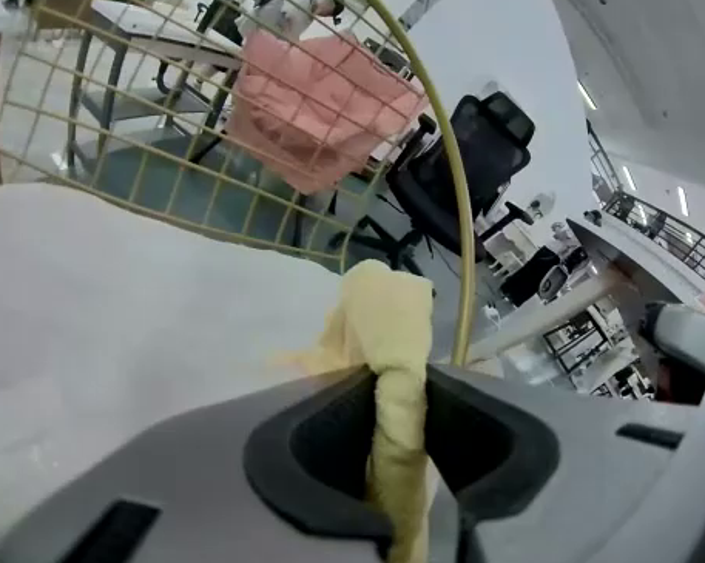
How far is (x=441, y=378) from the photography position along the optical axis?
85 millimetres

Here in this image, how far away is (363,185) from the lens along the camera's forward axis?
1.983 metres

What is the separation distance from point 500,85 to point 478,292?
2.786 metres

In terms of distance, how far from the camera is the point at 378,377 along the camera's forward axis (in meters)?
0.098

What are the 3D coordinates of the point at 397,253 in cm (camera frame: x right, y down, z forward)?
(22.8, -14.2, 116.6)

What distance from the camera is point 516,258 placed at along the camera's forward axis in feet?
9.355

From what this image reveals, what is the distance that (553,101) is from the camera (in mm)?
1888

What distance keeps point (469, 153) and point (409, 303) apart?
1299 mm

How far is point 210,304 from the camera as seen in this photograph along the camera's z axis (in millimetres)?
195

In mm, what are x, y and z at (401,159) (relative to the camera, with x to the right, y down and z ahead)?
(210, -549, 934)

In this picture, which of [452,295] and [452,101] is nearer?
[452,295]

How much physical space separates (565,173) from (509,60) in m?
1.952

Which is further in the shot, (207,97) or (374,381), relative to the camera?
(207,97)

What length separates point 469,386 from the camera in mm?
72

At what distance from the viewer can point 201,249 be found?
8.36 inches

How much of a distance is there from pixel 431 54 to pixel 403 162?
2.640 metres

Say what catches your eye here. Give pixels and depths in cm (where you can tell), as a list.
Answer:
- seat [76,309]
- cloth [391,335]: 9.8 cm
- pink fabric [320,104]

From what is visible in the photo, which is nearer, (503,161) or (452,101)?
(503,161)
